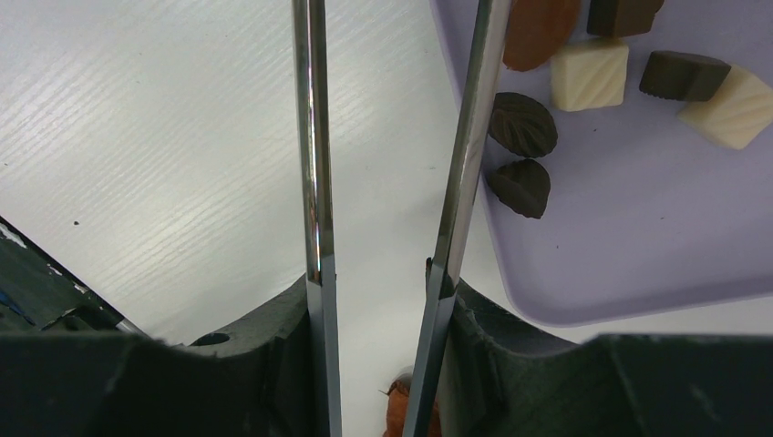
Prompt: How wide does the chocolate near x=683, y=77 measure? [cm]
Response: About 1.7 centimeters, judging by the image.

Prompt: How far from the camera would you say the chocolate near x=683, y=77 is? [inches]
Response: Somewhere near 5.8 inches.

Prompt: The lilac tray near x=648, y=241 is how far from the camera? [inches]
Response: Estimated at 8.2 inches.

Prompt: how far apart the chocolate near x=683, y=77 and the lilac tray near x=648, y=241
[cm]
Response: I get 9.2 centimeters.

